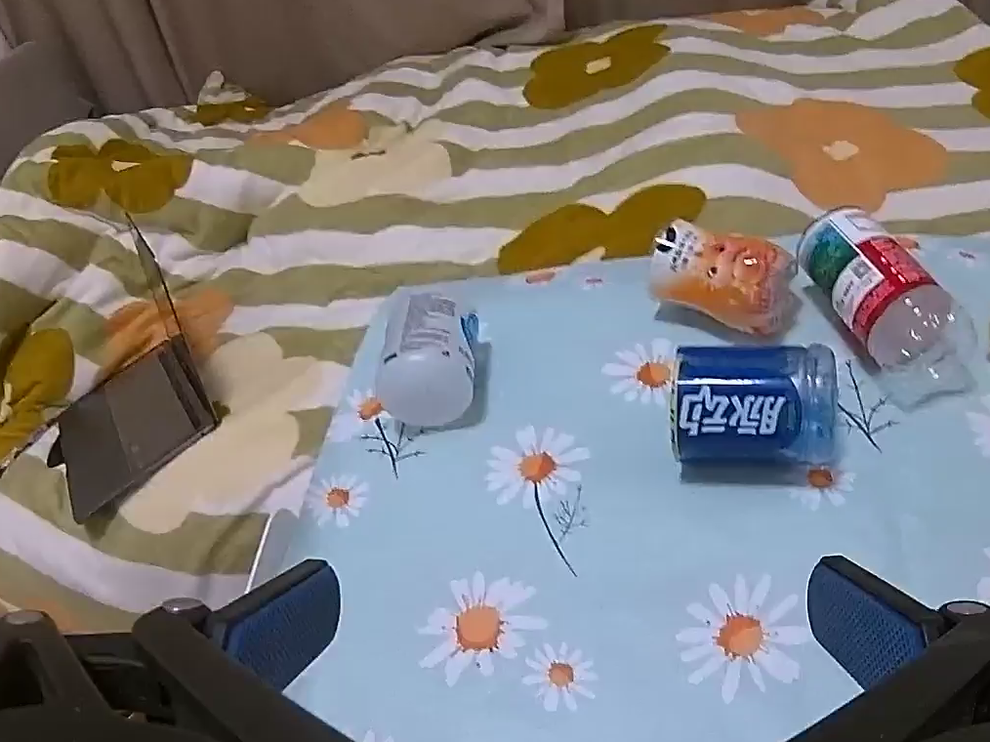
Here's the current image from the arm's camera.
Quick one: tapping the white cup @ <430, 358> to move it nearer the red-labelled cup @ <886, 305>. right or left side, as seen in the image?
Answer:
left
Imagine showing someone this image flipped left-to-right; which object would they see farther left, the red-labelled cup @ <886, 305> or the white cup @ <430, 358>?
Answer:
the red-labelled cup
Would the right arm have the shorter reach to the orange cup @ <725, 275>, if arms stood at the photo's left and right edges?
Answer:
yes
